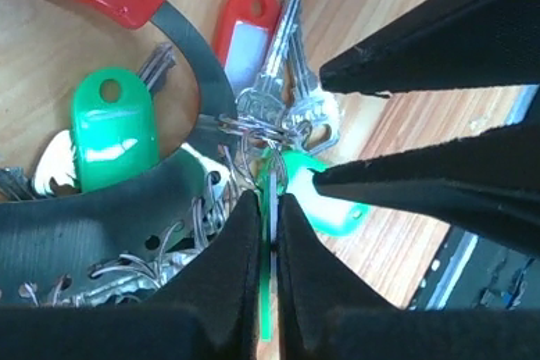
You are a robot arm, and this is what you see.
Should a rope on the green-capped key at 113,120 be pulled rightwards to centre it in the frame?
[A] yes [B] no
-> [A]
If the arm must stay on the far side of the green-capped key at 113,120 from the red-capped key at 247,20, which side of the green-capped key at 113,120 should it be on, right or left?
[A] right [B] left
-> [B]
